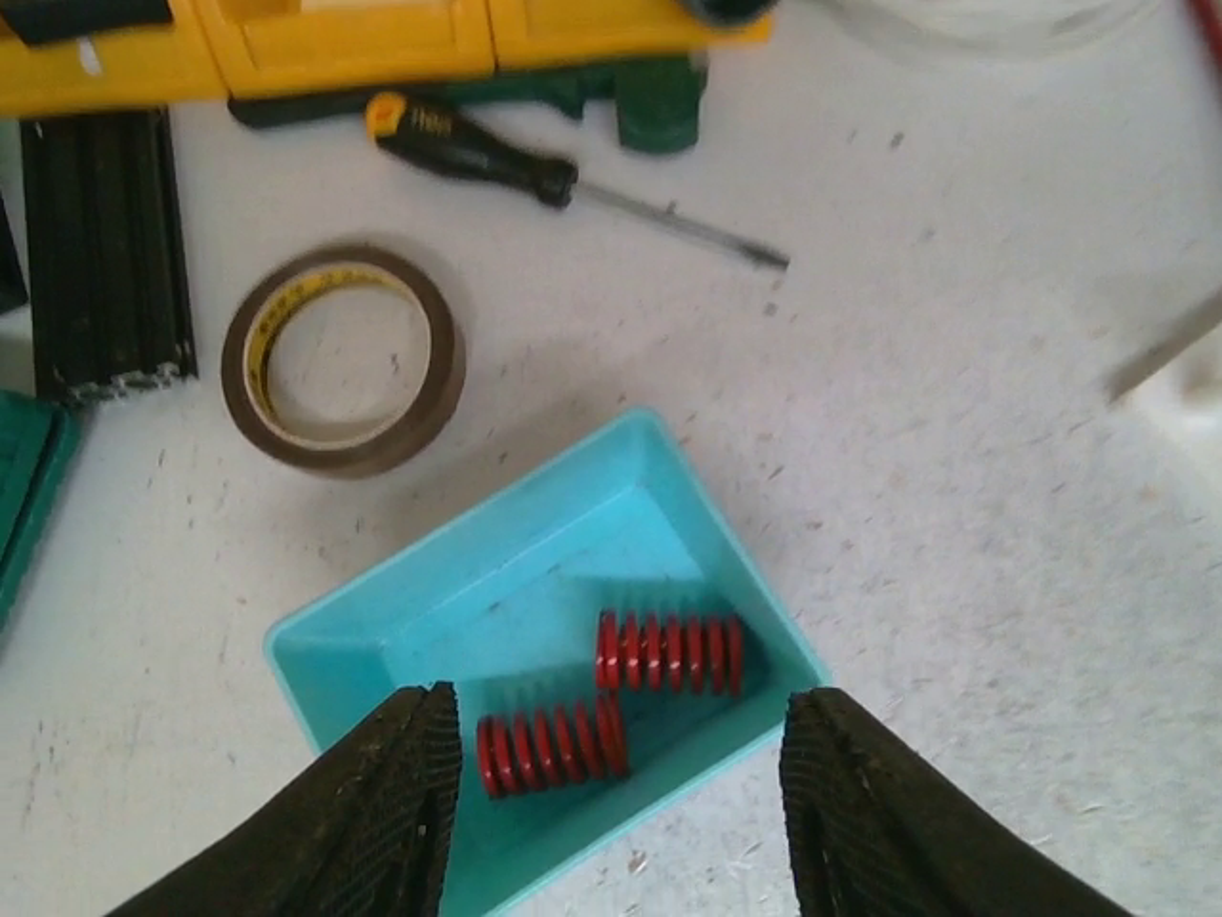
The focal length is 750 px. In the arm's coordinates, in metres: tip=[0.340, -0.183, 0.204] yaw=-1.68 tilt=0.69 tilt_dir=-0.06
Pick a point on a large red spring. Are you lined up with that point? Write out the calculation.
Large red spring: pixel (655, 654)
Spot straight below the gripper: (653, 679)
Error right in the picture ~ 0.001 m
Error up in the picture ~ 0.008 m
Picture right, in the arm's axes = (cos(yaw), sin(yaw)) = (cos(-1.68), sin(-1.68)) = (-0.109, -0.994)
Picture up, in the arm's axes = (-sin(yaw), cos(yaw)) = (0.994, -0.109)
Move = error right * picture right + error up * picture up = 0.001 * (-0.109, -0.994) + 0.008 * (0.994, -0.109) = (0.008, -0.002) m
New position = tip + move = (0.340, -0.183) + (0.008, -0.002) = (0.348, -0.185) m
Length of the move = sqrt(0.008**2 + (-0.002)**2) = 0.008 m
Lined up (within 0.02 m)? 0.008 < 0.02, so yes
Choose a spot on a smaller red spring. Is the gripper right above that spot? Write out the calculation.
Smaller red spring: pixel (545, 755)
Spot straight below the gripper: (653, 679)
Error right in the picture ~ -0.037 m
Error up in the picture ~ -0.025 m
Picture right, in the arm's axes = (cos(yaw), sin(yaw)) = (cos(-1.68), sin(-1.68)) = (-0.109, -0.994)
Picture up, in the arm's axes = (-sin(yaw), cos(yaw)) = (0.994, -0.109)
Move = error right * picture right + error up * picture up = -0.037 * (-0.109, -0.994) + (-0.025) * (0.994, -0.109) = (-0.021, 0.040) m
New position = tip + move = (0.340, -0.183) + (-0.021, 0.040) = (0.319, -0.143) m
Length of the move = sqrt((-0.021)**2 + 0.040**2) = 0.045 m
Lined up (within 0.02 m)? 0.045 >= 0.02, so no
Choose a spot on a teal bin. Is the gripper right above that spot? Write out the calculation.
Teal bin: pixel (489, 606)
Spot straight below the gripper: (653, 679)
Error right in the picture ~ -0.065 m
Error up in the picture ~ 0.027 m
Picture right, in the arm's axes = (cos(yaw), sin(yaw)) = (cos(-1.68), sin(-1.68)) = (-0.109, -0.994)
Picture up, in the arm's axes = (-sin(yaw), cos(yaw)) = (0.994, -0.109)
Move = error right * picture right + error up * picture up = -0.065 * (-0.109, -0.994) + 0.027 * (0.994, -0.109) = (0.034, 0.062) m
New position = tip + move = (0.340, -0.183) + (0.034, 0.062) = (0.374, -0.121) m
Length of the move = sqrt(0.034**2 + 0.062**2) = 0.071 m
Lined up (within 0.02 m)? 0.071 >= 0.02, so no
